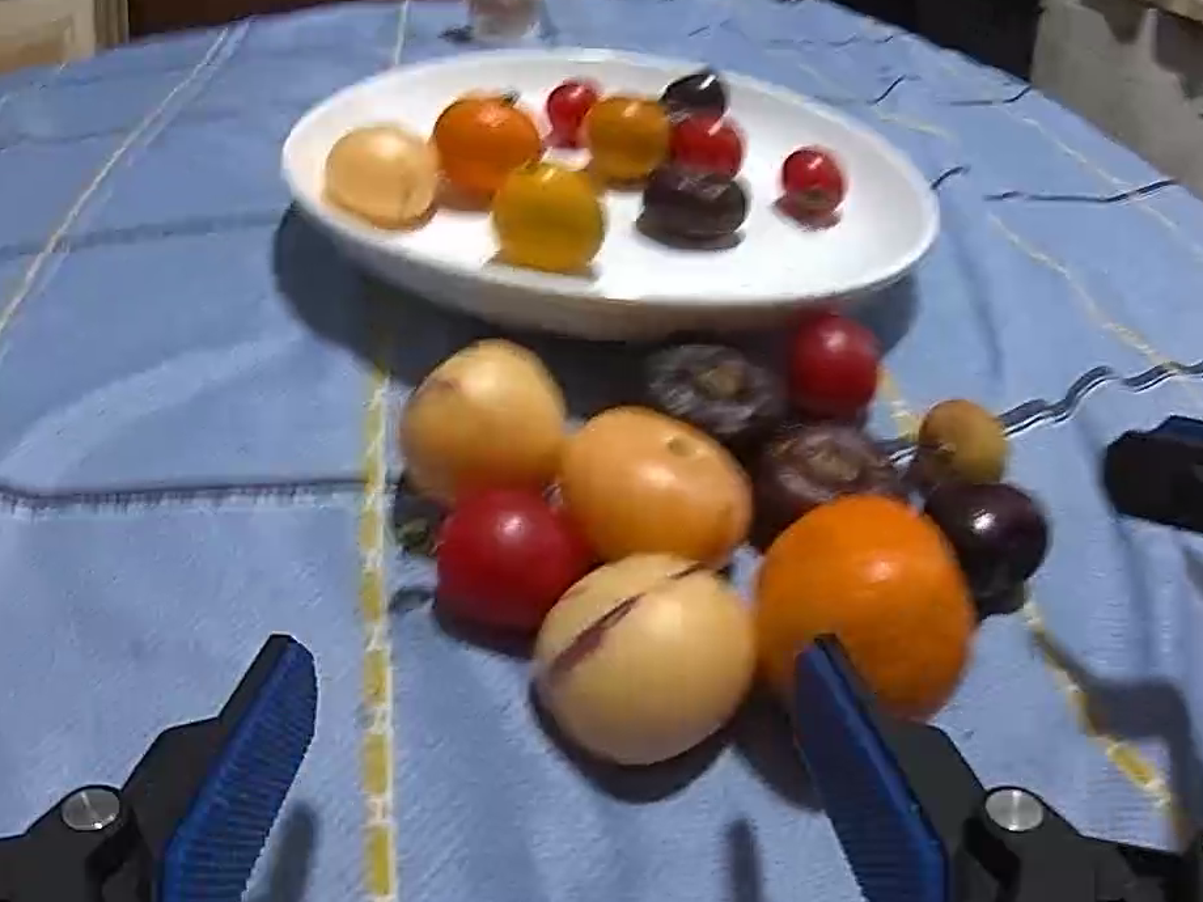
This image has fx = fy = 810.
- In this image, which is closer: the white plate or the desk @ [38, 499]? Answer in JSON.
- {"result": "desk"}
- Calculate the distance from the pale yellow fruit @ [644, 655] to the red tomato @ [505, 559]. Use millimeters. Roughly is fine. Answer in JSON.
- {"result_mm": 37}
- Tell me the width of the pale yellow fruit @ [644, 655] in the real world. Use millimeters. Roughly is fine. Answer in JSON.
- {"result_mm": 41}
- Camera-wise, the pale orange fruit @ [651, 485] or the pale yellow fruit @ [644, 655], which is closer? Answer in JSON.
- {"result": "pale yellow fruit"}
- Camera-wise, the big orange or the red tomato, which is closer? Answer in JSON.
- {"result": "big orange"}
